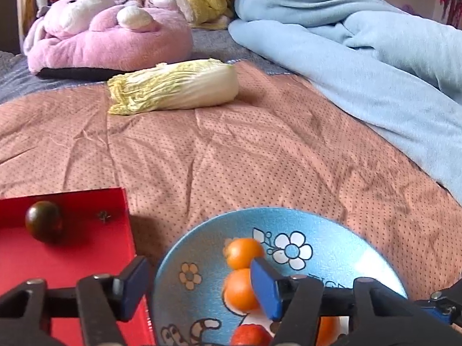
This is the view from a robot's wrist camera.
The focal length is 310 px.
> Okay, and how long is the cabbage (cm)? Leave out the unit.
20.6
> Which sits in front relative to the camera, the cabbage or the pink bedspread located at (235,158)?
pink bedspread
> Let me check the distance from the blue blanket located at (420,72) to the pink bedspread. Give it in cm. Leave out the unit.
42.0
